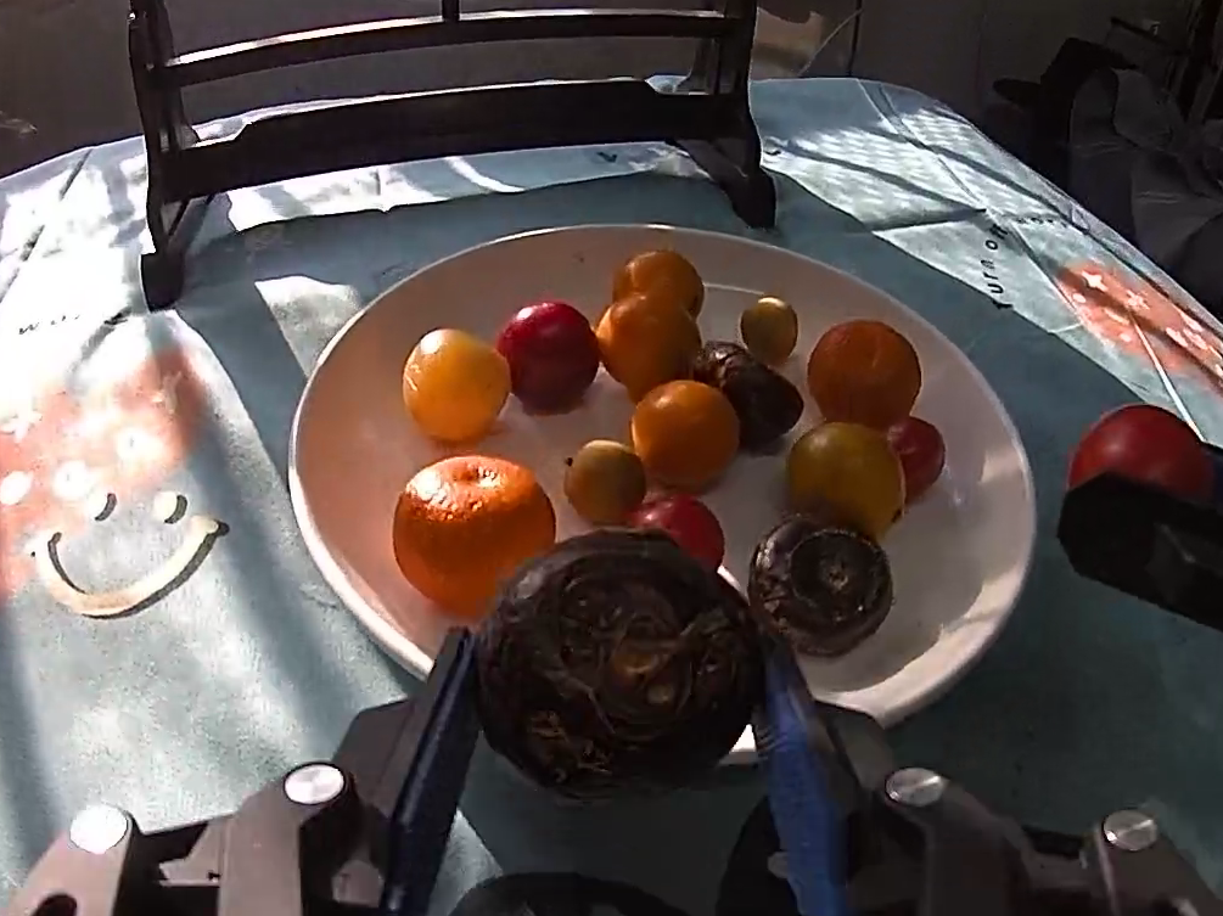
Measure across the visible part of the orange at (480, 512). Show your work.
Physical size ≈ 4.5 cm
Edge pixels: (409, 582), (525, 469)
Size in the image = √((525 - 409)² + (582 - 469)²) = 162 px
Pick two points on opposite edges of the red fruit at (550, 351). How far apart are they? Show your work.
Physical size ≈ 4.1 cm
Edge pixels: (533, 304), (570, 407)
Size in the image = √((570 - 533)² + (407 - 304)²) = 109 px
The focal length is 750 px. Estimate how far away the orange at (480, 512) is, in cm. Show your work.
Depth = focal length · physical size / size in the image = 750 · 4.5 / 162 = 20.8 cm
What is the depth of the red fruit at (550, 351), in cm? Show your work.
Depth = focal length · physical size / size in the image = 750 · 4.1 / 109 = 28.2 cm
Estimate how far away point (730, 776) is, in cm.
18.9
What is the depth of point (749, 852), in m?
0.17
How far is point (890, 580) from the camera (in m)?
0.21
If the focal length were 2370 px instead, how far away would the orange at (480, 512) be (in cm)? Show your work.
Depth = focal length · physical size / size in the image = 2370 · 4.5 / 162 = 65.8 cm
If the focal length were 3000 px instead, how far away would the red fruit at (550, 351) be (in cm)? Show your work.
Depth = focal length · physical size / size in the image = 3000 · 4.1 / 109 = 112.8 cm
